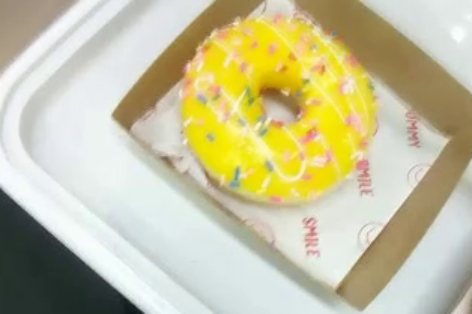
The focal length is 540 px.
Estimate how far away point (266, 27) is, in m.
0.241
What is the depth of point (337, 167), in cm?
24.3
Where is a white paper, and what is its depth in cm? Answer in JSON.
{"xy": [322, 235], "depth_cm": 26.4}
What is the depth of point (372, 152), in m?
0.276
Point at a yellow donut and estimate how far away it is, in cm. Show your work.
Pixel: (265, 160)
Endpoints: (206, 40), (343, 177)
Size in the image = √((343 − 206)² + (177 − 40)²) = 194 px
Real size ≈ 9.0 cm
Depth = focal length × real size / size in the image = 540 × 9.0 / 194 = 25.1 cm
